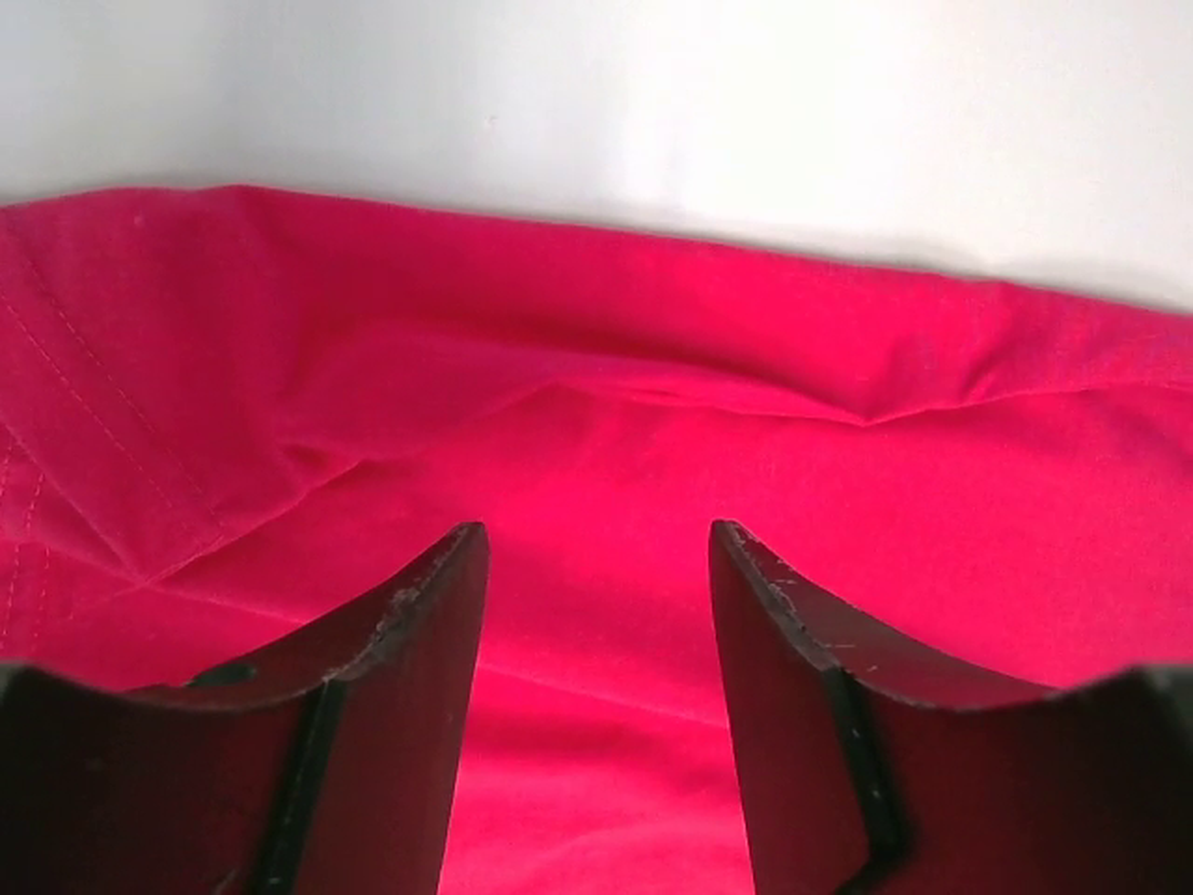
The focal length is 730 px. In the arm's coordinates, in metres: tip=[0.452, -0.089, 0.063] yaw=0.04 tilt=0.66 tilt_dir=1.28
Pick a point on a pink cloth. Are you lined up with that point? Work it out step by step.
Pink cloth: pixel (263, 390)
Going straight down, the gripper lands at: (554, 479)
Error right in the image ≈ -0.067 m
Error up in the image ≈ 0.028 m
Image right, in the arm's axes = (cos(yaw), sin(yaw)) = (cos(0.04), sin(0.04)) = (0.999, 0.040)
Image up, in the arm's axes = (-sin(yaw), cos(yaw)) = (-0.040, 0.999)
Move = error right * image right + error up * image up = -0.067 * (0.999, 0.040) + 0.028 * (-0.040, 0.999) = (-0.068, 0.025) m
Goal = tip + move = (0.452, -0.089) + (-0.068, 0.025) = (0.384, -0.064) m
Length of the move = sqrt((-0.068)^2 + 0.025^2) = 0.072 m
Lined up (within 0.02 m)? 0.072 >= 0.02, so no
